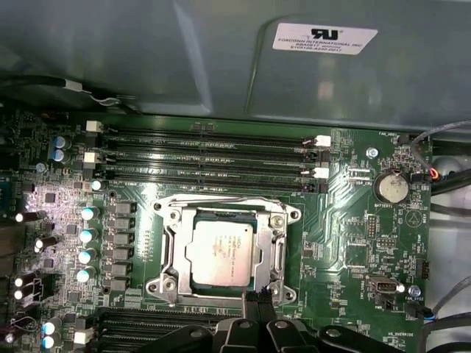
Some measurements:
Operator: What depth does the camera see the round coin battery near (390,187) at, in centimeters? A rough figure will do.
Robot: It's 20 centimeters away.
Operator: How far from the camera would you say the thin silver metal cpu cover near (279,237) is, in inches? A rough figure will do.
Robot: 8 inches.
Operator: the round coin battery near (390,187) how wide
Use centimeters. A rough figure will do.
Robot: Around 2 centimeters across.
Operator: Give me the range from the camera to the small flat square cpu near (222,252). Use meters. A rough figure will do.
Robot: Depth: 0.19 meters.
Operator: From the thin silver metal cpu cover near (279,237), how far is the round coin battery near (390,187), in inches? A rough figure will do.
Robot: It comes to 3 inches.
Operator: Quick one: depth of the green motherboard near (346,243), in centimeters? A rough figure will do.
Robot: About 20 centimeters.
